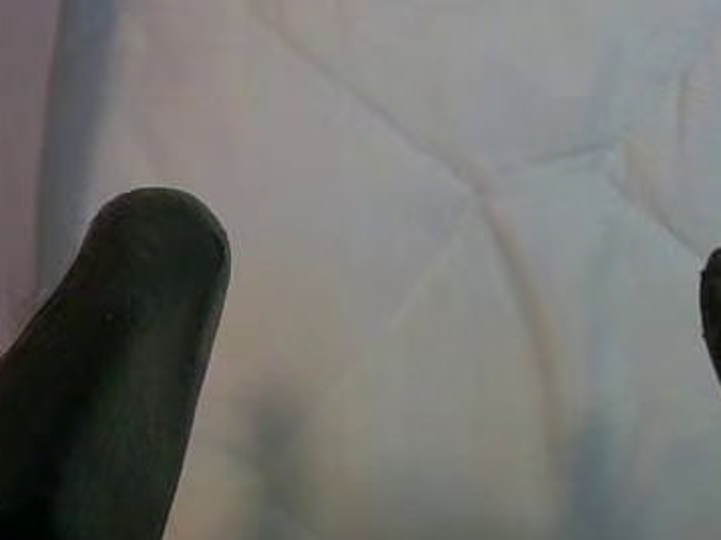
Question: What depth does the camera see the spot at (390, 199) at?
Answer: ~0.212 m

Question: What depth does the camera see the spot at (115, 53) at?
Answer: ~0.233 m

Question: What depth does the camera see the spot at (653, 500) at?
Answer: ~0.201 m

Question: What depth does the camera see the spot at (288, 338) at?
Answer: ~0.205 m

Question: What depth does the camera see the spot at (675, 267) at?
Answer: ~0.202 m

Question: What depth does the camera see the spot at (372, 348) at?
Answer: ~0.204 m

